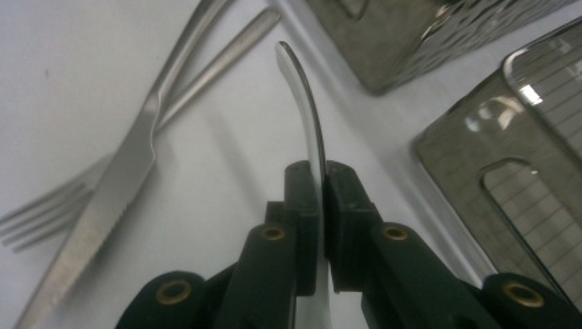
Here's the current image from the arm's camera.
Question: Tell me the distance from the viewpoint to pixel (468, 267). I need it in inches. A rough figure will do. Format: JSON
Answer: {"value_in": 6}

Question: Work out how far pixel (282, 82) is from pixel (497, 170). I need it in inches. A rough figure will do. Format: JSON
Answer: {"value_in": 5}

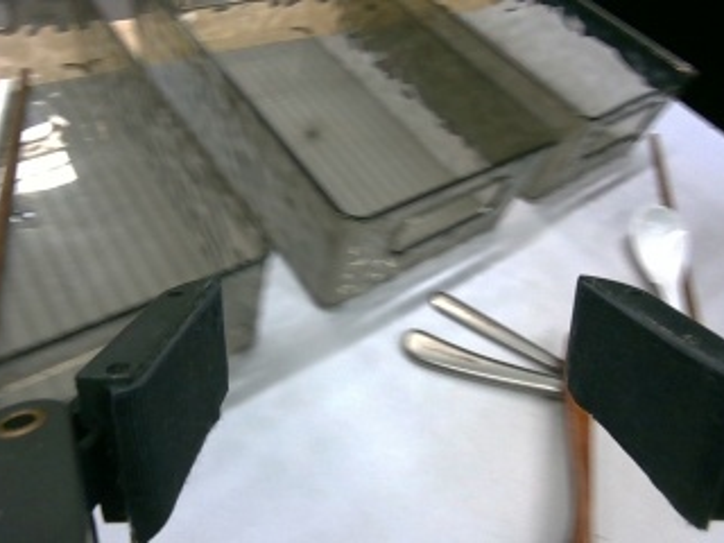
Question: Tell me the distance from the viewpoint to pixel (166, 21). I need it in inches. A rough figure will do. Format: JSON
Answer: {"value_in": 11}

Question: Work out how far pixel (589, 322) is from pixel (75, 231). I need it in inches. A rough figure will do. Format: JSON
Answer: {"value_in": 10}

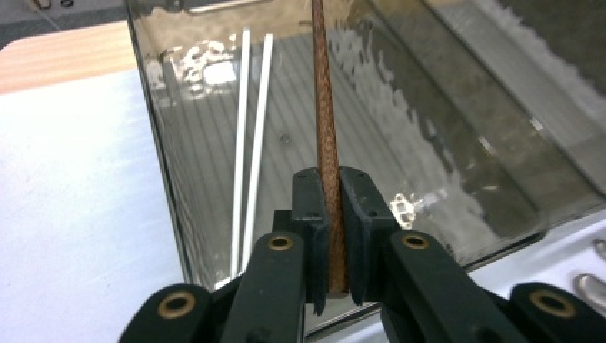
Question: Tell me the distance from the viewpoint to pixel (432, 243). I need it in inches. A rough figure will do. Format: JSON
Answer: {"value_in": 3}

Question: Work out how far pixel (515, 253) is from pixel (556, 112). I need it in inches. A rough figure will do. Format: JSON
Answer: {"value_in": 6}

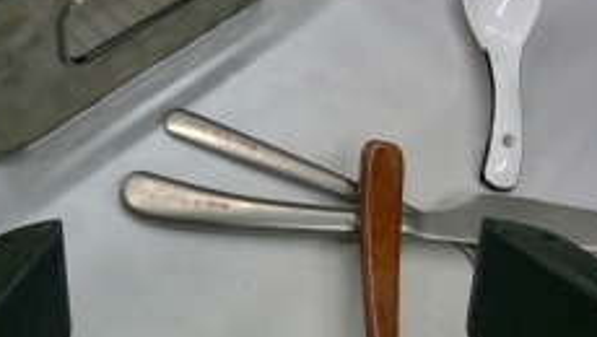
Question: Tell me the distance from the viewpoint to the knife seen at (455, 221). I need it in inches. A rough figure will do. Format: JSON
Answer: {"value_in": 9}

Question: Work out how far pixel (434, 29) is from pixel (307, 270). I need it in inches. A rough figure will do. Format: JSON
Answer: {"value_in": 6}

